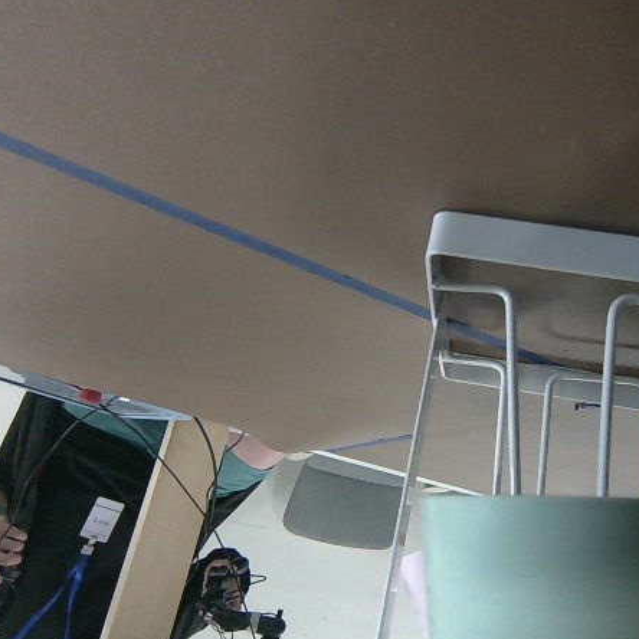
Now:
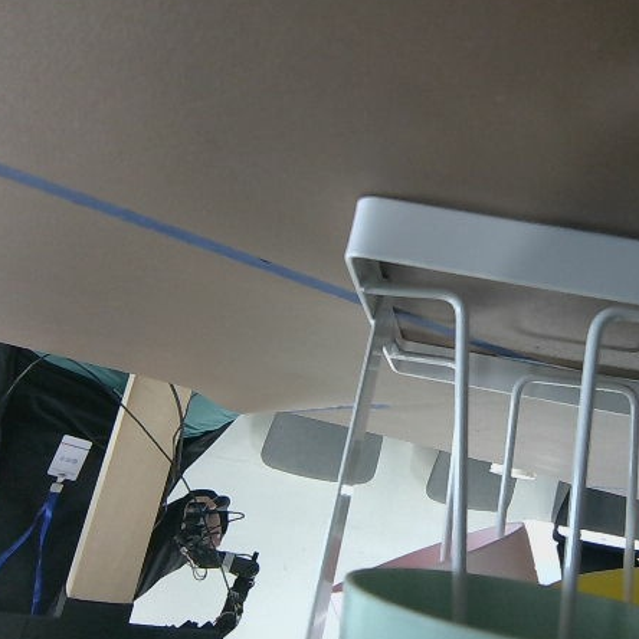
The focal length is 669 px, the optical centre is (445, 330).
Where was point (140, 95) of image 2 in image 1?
[291, 139]
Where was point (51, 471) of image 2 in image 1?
[83, 533]
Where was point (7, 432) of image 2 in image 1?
[44, 493]
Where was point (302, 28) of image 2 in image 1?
[418, 88]
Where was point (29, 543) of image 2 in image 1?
[58, 605]
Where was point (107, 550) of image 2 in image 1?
[140, 605]
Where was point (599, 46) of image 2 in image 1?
[610, 93]
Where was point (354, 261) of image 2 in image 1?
[432, 259]
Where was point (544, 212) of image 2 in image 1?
[573, 217]
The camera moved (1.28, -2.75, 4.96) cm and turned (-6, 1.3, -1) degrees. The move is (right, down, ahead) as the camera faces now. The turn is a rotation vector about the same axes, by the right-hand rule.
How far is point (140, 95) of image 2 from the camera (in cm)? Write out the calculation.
In image 1: (291, 139)
Lens distortion: small
Without the rotation = (291, 139) rotated by (6, -1.3, 1) degrees = (273, 56)
Parallax in x = 273 - 140 = 133 px
Pixels from centre = 273 - 445 = -172 px
Depth = (focal length * move right - pixels from centre * move ahead) / parallax = (669 * 1.28 - (-172) * 4.96) / 133 = (856.32 - (-853.12)) / 133 = 1709.44 / 133 = 12.9 cm
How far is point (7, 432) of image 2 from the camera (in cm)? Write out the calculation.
In image 1: (44, 493)
Lens distortion: small
Without the rotation = (44, 493) rotated by (6, -1.3, 1) degrees = (29, 415)
Parallax in x = 29 - 7 = 22 px
Pixels from centre = 29 - 445 = -416 px
Depth = (focal length * move right - pixels from centre * move ahead) / parallax = (669 * 1.28 - (-416) * 4.96) / 22 = (856.32 - (-2063.36)) / 22 = 2919.68 / 22 = 132.7 cm
